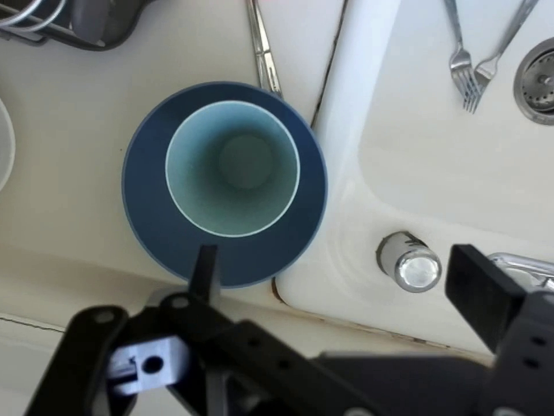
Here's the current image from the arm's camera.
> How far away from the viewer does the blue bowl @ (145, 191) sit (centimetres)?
37.2 centimetres.
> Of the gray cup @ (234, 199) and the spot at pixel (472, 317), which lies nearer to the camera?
The spot at pixel (472, 317).
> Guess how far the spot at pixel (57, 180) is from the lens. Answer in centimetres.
40.4 centimetres.
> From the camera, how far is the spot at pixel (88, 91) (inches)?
15.3 inches.
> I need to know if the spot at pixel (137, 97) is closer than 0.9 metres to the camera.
Yes.
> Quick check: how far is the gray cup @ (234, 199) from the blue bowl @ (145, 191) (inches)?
3.1 inches.
